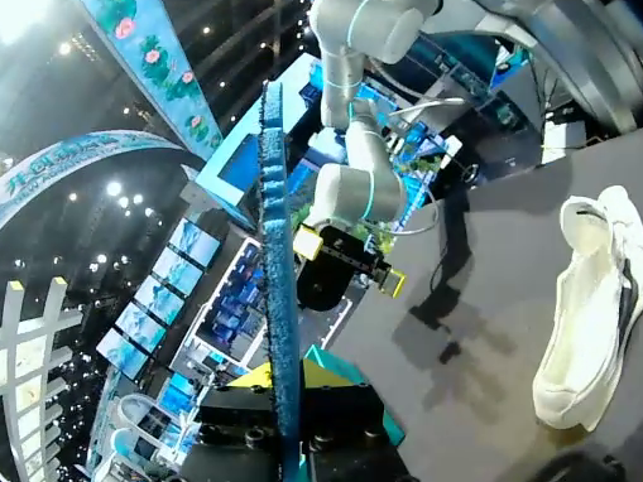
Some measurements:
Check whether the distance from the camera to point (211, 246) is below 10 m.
yes

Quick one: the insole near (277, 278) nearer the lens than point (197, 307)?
yes

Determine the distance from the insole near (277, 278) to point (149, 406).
6.45 m

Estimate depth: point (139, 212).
5.01 m

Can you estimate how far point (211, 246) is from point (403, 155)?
5.20 m

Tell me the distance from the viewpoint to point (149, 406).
4.04 m

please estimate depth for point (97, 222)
3.93 m

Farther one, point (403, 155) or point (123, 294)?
point (123, 294)

